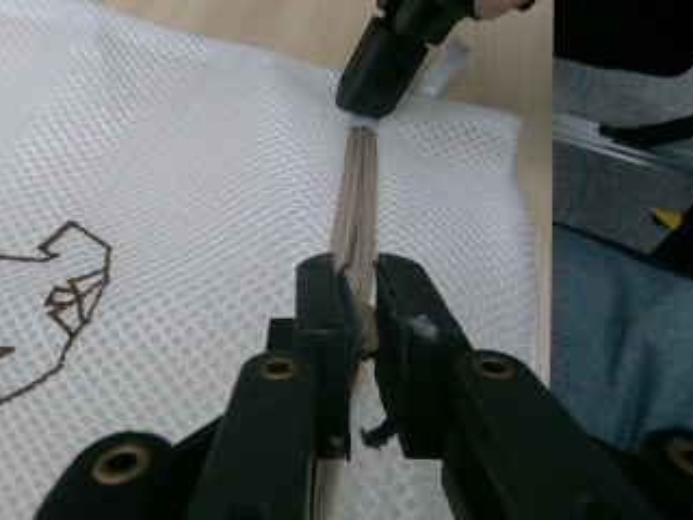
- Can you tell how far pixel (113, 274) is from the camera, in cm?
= 16.2
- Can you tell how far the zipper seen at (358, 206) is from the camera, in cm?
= 19.0
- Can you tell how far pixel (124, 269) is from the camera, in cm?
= 16.4
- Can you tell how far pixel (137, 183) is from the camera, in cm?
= 18.1
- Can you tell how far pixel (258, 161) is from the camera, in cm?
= 19.4
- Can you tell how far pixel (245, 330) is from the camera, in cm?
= 16.0
